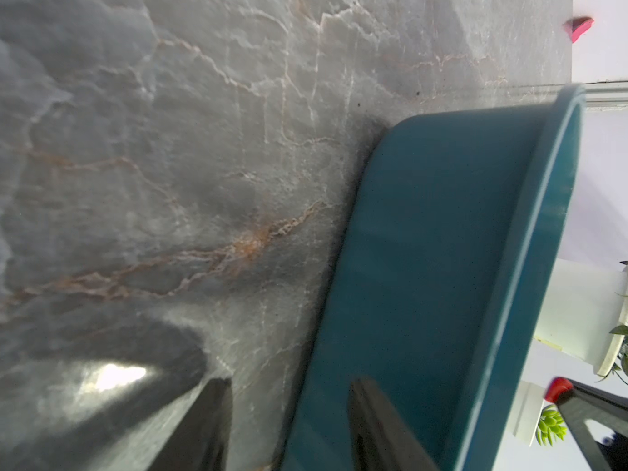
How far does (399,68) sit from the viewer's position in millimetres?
146

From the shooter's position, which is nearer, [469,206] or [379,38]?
[469,206]

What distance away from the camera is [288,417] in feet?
0.475

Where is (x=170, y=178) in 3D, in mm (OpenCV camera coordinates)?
(-38, -14, 76)

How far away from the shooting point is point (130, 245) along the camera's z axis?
0.238ft

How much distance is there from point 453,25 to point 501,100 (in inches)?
5.40

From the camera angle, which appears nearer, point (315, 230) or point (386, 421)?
point (386, 421)

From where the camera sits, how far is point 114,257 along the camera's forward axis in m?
0.070

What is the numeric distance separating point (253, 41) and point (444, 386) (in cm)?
10.8

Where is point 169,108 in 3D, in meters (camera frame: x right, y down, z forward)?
(-0.036, -0.030, 0.072)

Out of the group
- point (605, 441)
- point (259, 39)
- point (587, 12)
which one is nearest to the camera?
point (259, 39)

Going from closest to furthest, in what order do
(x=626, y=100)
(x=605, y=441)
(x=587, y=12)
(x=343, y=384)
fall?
1. (x=343, y=384)
2. (x=605, y=441)
3. (x=587, y=12)
4. (x=626, y=100)

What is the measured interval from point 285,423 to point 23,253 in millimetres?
125

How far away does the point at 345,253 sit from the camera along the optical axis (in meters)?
0.137

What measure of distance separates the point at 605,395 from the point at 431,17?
0.235m

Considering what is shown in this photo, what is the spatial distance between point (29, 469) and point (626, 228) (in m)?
0.874

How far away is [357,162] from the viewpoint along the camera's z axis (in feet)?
0.455

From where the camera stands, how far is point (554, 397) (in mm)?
219

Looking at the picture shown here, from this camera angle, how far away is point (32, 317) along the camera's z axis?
0.061 m

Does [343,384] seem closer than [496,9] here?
Yes

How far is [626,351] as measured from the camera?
1.581 ft

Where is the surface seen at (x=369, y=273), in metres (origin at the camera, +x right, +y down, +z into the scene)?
(0.022, 0.014, 0.125)
